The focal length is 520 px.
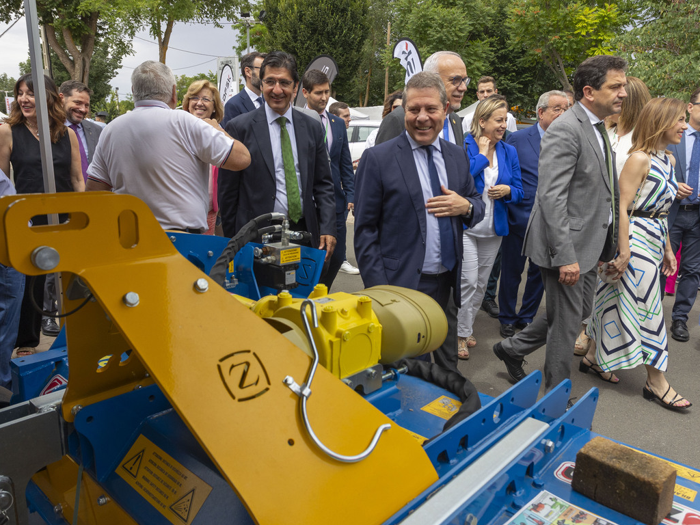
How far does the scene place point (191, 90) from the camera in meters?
5.80

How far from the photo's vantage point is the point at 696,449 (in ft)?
10.8

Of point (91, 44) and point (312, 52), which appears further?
point (312, 52)

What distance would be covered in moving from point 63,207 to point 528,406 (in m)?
1.80

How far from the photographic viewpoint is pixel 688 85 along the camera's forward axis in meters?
13.1

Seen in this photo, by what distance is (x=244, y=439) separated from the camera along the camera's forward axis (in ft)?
3.79

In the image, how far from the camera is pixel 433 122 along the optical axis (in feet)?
9.44

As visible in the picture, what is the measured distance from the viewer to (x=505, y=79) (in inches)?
1372

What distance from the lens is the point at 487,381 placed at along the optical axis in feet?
13.5

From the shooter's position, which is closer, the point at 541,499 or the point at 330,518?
the point at 330,518

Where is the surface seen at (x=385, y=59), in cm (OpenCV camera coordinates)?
(261, -1488, 3828)

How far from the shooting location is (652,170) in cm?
369

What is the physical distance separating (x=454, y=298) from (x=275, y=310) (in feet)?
5.54

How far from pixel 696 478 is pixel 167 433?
1.66 metres

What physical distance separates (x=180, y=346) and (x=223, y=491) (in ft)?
1.68

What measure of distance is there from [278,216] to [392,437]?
1.17 m

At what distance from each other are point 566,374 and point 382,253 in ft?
4.74

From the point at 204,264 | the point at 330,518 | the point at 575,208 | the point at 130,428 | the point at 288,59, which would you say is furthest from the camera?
the point at 288,59

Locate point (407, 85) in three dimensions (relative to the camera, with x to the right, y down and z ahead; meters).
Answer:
(0.33, -1.02, 3.01)

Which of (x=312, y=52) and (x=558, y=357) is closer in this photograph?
(x=558, y=357)

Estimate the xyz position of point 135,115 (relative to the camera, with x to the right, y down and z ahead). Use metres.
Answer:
(-1.22, -0.84, 2.92)

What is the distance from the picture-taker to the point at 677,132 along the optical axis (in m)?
3.71

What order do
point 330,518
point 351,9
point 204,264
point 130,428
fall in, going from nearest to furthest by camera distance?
point 330,518 → point 130,428 → point 204,264 → point 351,9
